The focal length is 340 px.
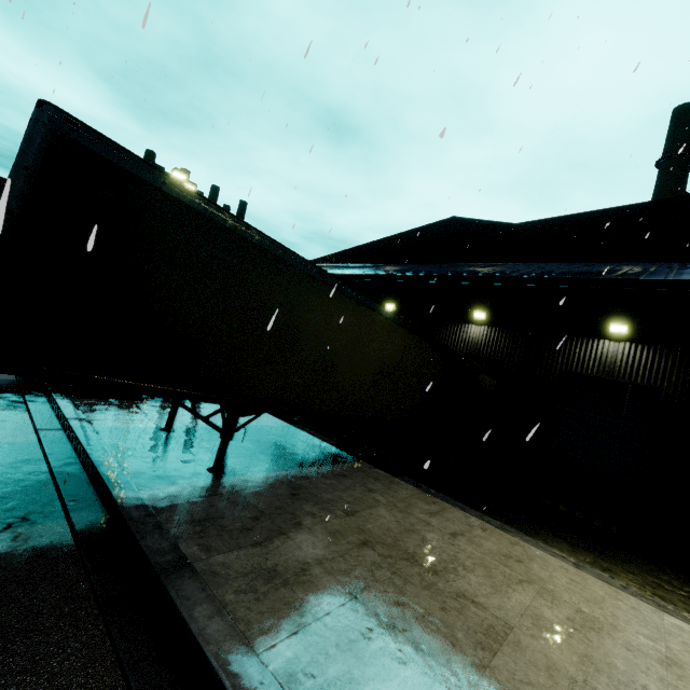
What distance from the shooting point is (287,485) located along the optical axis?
6.04 meters

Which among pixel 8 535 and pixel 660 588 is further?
pixel 660 588

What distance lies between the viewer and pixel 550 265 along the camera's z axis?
12.6m

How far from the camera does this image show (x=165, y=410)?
8906mm

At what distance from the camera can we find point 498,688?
2.95m

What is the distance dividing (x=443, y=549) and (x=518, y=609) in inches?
46.2

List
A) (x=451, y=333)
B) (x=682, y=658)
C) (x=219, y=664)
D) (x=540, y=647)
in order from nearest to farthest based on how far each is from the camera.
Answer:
(x=219, y=664), (x=540, y=647), (x=682, y=658), (x=451, y=333)

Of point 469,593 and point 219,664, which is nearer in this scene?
point 219,664

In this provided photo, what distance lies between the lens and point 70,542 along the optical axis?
386 centimetres

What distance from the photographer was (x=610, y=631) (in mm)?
4066

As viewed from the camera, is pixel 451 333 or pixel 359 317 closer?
pixel 359 317

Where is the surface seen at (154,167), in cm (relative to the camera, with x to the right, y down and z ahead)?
(-242, -226, 439)

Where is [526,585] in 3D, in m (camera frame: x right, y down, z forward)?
(2.43, 3.22, 4.62)

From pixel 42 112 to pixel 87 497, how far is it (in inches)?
182

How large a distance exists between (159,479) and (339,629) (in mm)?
3474

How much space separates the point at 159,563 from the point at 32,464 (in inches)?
139

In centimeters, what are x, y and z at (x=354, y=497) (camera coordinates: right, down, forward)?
(16, 273, 618)

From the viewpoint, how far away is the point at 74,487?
4828mm

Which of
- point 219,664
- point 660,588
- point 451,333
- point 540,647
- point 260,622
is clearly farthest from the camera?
point 451,333

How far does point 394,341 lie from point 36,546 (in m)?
7.19

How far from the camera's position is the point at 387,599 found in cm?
372

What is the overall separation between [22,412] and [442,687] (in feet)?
29.3

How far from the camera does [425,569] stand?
14.6ft
